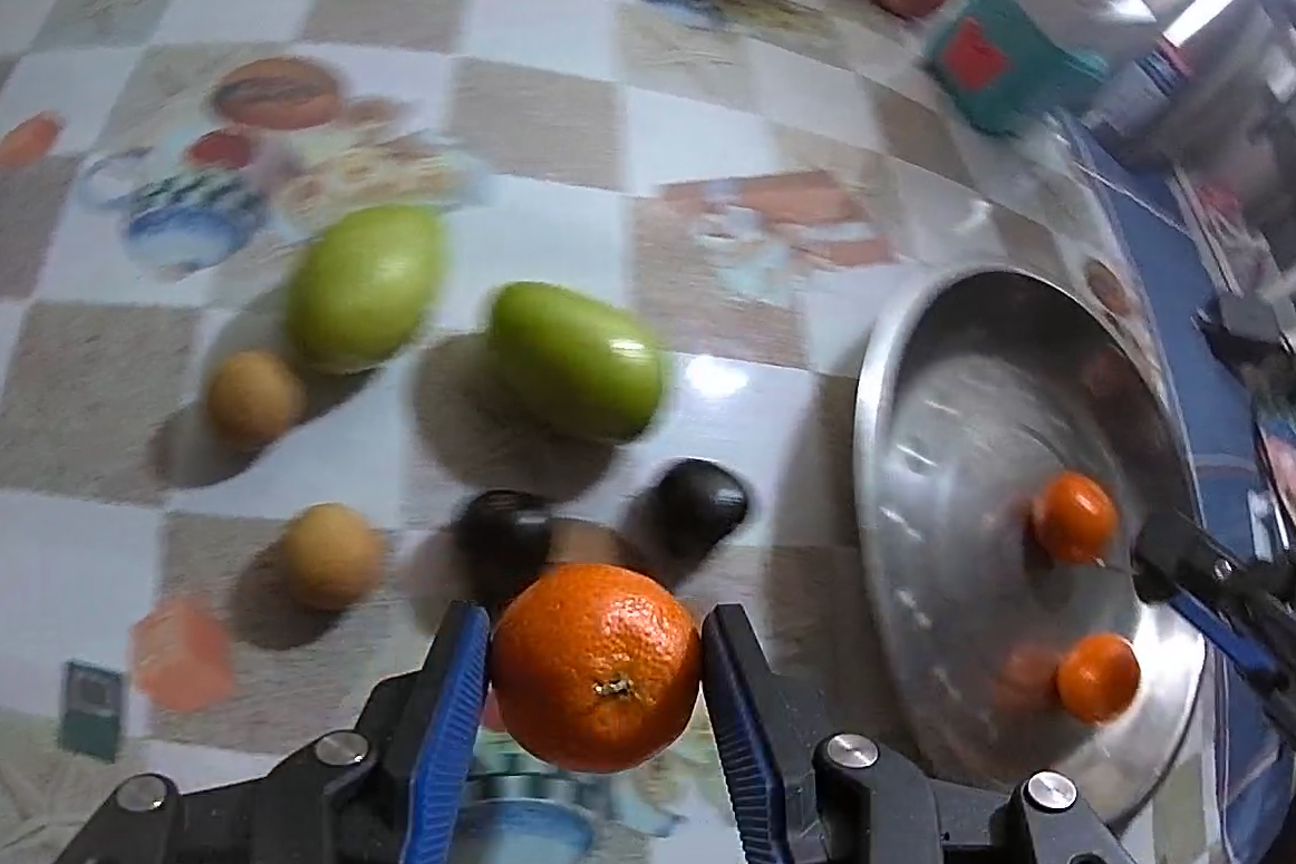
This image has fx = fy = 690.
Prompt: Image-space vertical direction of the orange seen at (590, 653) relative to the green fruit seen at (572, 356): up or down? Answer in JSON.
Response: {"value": "down"}

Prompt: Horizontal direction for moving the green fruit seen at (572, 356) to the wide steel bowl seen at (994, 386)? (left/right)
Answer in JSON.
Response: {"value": "right"}

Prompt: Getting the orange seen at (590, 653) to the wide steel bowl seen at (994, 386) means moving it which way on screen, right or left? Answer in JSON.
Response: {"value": "right"}

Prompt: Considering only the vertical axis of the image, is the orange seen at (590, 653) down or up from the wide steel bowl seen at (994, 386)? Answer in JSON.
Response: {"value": "down"}

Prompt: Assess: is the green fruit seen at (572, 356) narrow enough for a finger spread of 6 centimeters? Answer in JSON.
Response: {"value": true}

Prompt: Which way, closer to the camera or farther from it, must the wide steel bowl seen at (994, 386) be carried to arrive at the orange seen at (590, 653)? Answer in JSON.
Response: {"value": "closer"}

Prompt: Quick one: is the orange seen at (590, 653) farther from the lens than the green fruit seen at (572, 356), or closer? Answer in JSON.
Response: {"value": "closer"}

